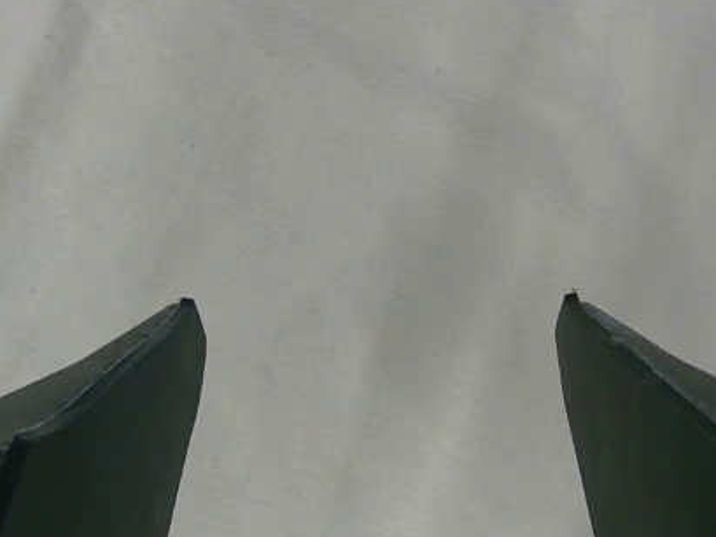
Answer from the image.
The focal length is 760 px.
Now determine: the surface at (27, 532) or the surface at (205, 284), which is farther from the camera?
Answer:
surface at (205, 284)
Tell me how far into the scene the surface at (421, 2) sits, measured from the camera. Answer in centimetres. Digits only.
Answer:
25.3
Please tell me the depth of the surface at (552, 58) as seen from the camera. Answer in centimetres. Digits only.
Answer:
25.9
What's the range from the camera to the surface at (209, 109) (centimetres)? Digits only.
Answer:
24.5
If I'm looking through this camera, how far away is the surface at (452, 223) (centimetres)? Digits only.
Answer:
25.7
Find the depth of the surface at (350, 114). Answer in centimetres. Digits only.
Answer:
25.1
